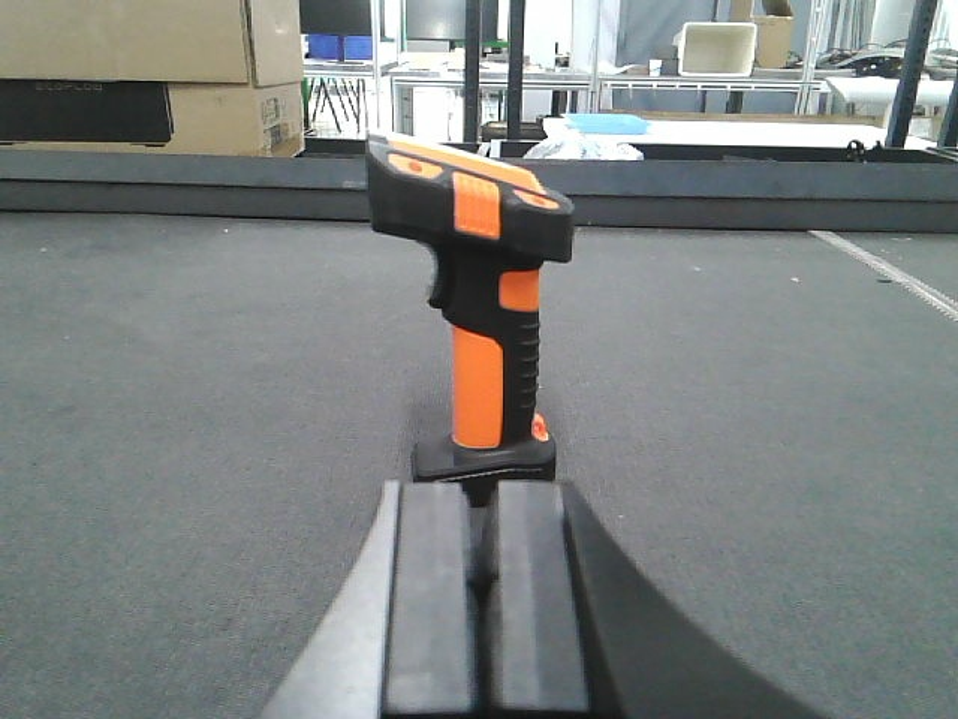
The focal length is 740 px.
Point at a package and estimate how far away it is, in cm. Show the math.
Pixel: (171, 119)
Opposite edges: (151, 152), (152, 83)
Span in the image = sqrt((152 - 151)^2 + (152 - 83)^2) = 69 px
Physical span: about 8.7 cm
Distance = focal length * physical span / span in the image = 740 * 8.7 / 69 = 93.3 cm
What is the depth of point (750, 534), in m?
0.372
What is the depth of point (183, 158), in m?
0.948
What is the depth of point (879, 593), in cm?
33.4
